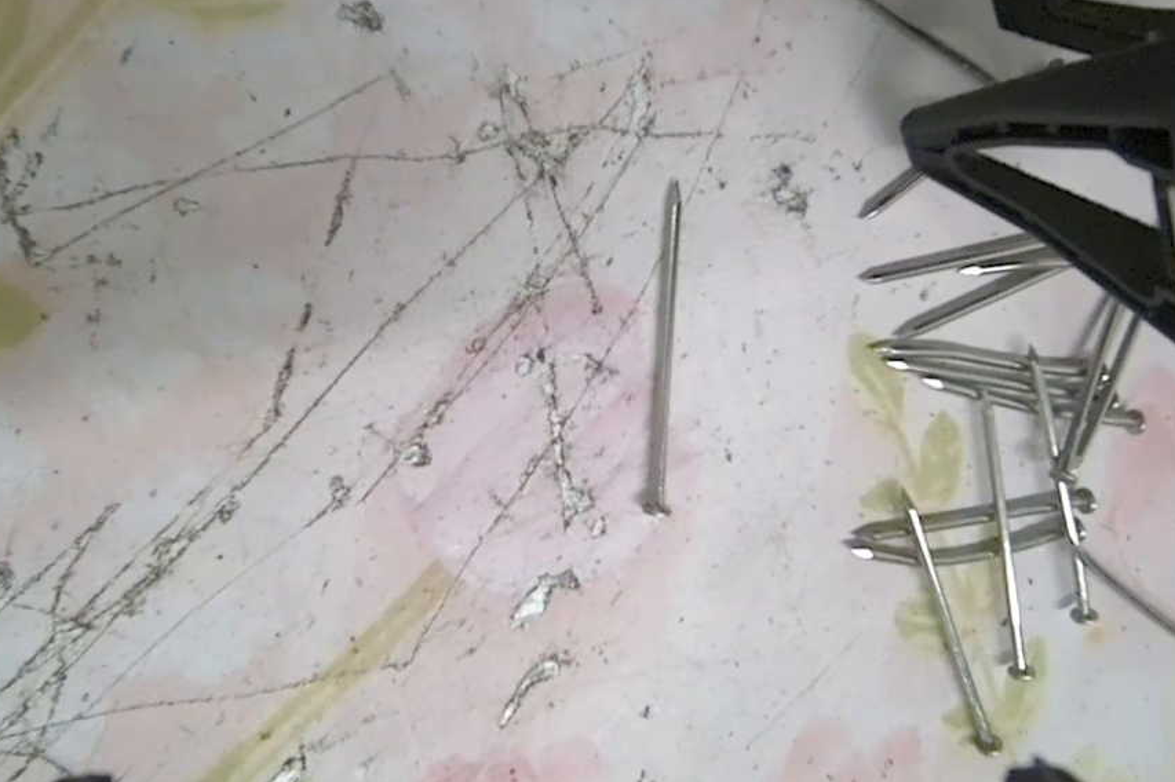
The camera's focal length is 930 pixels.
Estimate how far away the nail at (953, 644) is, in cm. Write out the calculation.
Physical size ≈ 7.0 cm
Edge pixels: (905, 506), (991, 751)
Apparent size = √((991 − 905)² + (751 − 506)²) = 260 px
Depth = focal length × physical size ÷ apparent size = 930 × 7.0 ÷ 260 = 25.0 cm
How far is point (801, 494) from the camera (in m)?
0.237
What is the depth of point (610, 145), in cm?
22.0
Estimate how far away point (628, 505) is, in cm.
22.2
